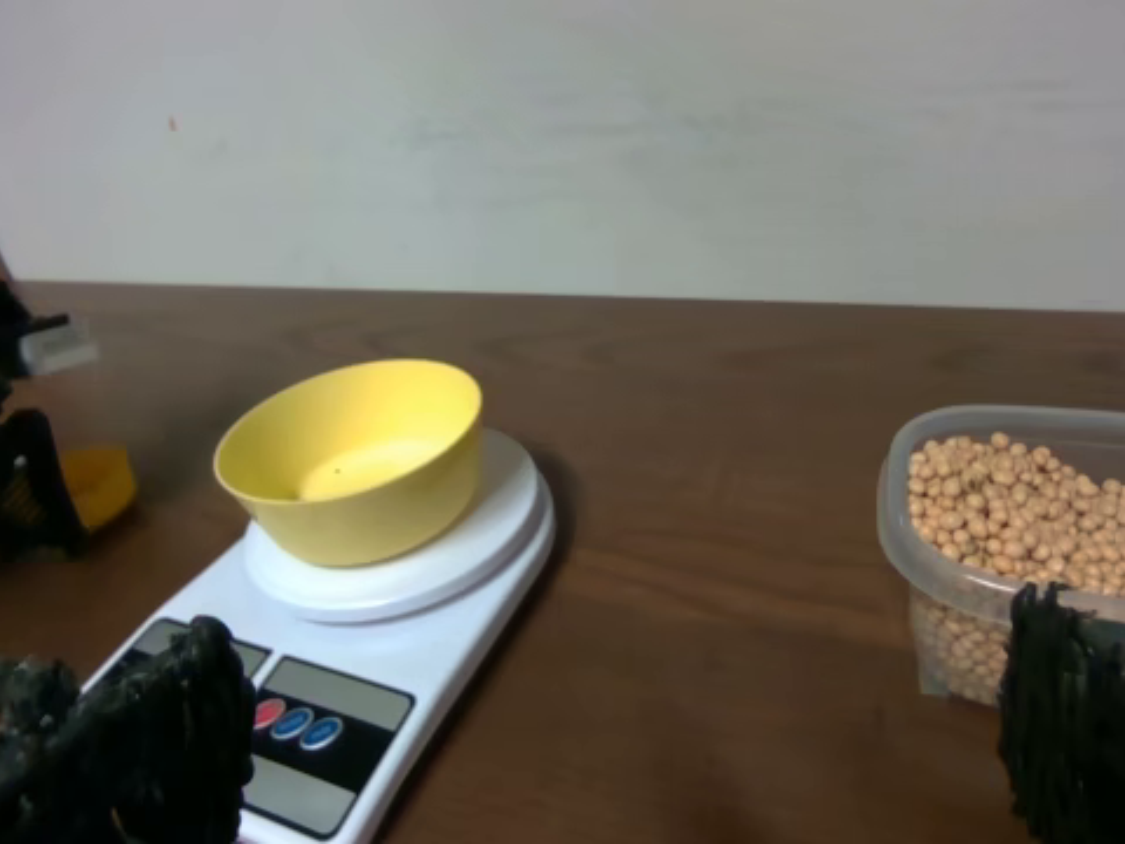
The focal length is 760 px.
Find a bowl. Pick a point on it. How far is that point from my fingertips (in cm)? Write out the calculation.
Where the fingertips would meet: at (605, 697), depth: about 9.5 cm
Bowl: at (345, 465), depth: about 37.9 cm
Ahead = object depth - fingertip depth = 37.9 - 9.5 = 28.4 cm
Right of the fingertips: about -13.0 cm
Down from the fingertips: about -1.1 cm
Straight-line distance = sqrt(ahead^2 + right^2 + down^2) = sqrt(28.4^2 + (-13.0)^2 + (-1.1)^2) = 31.3 cm
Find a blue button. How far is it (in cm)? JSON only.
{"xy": [294, 723], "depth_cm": 27.9}
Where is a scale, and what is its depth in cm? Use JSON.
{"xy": [362, 641], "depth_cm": 30.8}
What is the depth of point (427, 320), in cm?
65.4
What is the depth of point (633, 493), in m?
0.410
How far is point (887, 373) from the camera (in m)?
0.488
